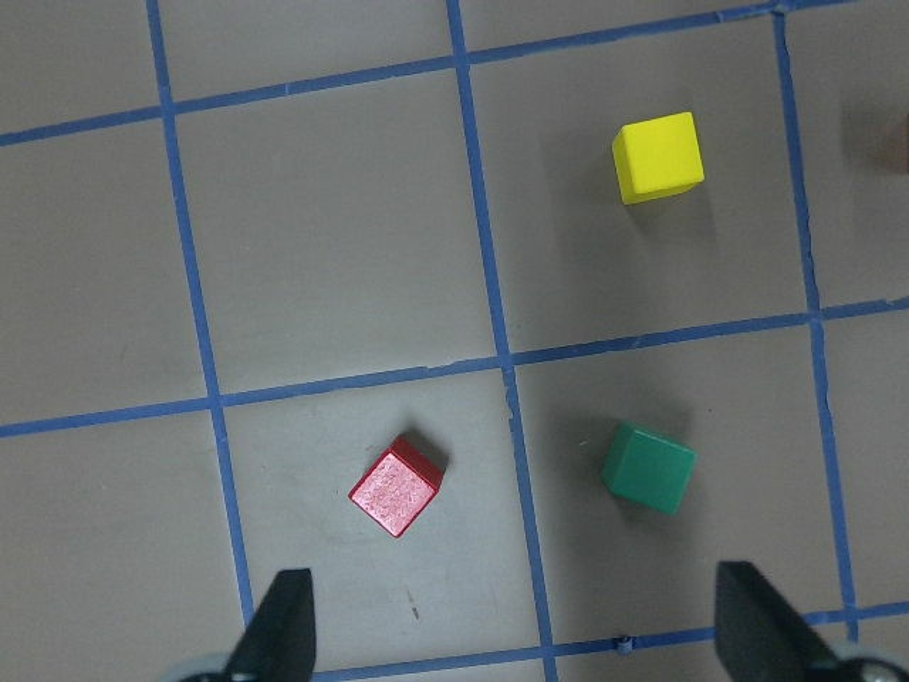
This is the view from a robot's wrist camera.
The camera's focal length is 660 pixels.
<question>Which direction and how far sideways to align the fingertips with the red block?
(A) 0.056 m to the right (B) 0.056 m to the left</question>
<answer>B</answer>
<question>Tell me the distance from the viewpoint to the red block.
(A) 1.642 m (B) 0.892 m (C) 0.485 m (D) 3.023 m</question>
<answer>C</answer>
